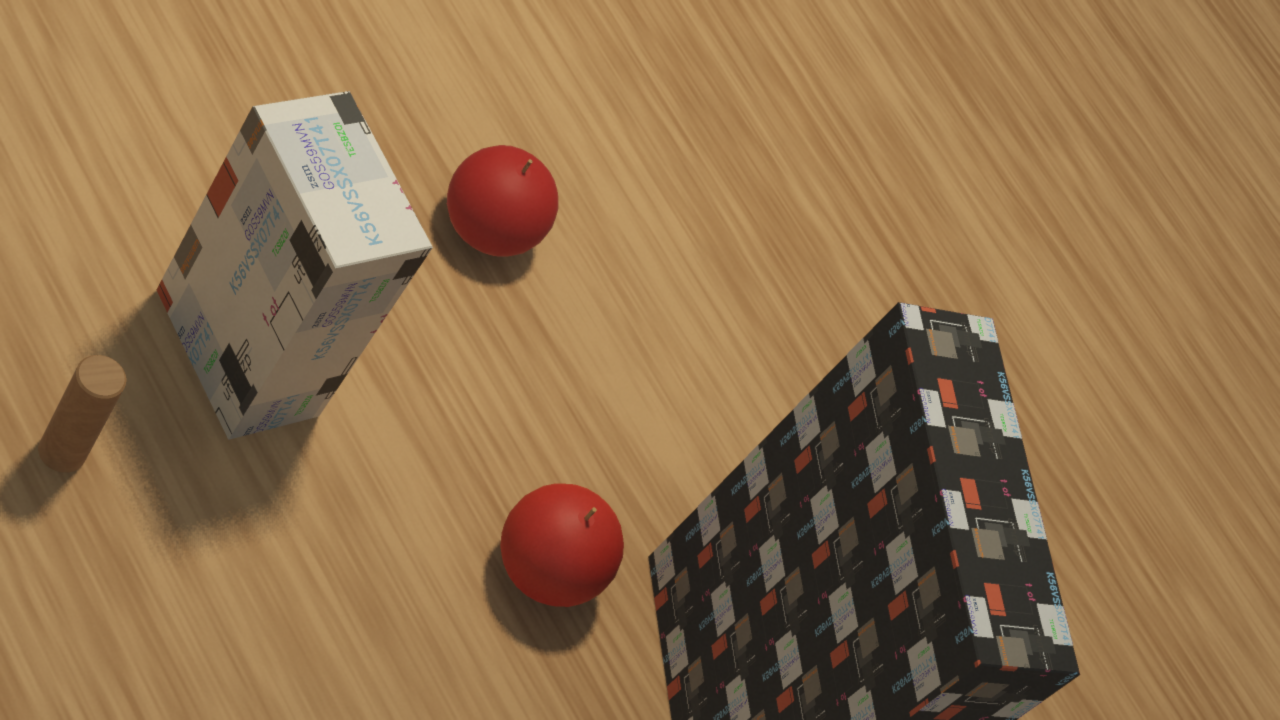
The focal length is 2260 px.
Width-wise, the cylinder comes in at 24mm.
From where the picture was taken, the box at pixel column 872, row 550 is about 1074mm away.
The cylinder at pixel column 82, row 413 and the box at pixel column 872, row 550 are 388mm apart.
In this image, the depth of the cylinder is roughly 1100mm.
